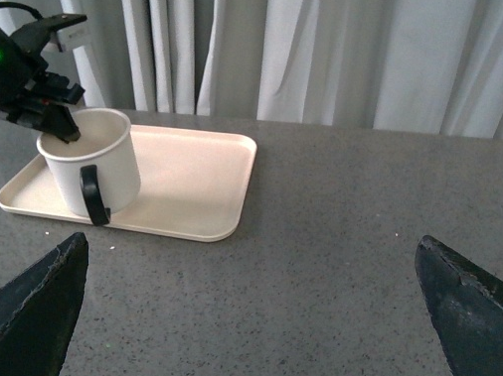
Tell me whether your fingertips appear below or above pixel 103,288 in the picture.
above

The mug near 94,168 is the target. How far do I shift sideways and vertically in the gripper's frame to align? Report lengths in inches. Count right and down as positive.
-5.3, 5.4

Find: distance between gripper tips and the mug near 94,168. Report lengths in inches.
12.7

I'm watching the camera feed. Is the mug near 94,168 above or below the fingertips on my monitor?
above

